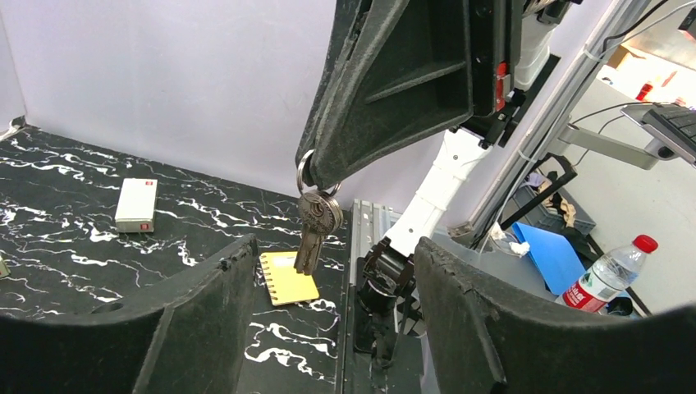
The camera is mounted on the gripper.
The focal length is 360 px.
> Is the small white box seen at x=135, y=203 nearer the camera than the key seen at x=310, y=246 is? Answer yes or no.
no
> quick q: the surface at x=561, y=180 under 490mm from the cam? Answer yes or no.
no
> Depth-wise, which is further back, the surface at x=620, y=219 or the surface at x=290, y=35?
the surface at x=620, y=219
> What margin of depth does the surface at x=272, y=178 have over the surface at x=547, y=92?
135mm
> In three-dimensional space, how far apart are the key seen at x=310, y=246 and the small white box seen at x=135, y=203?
577mm
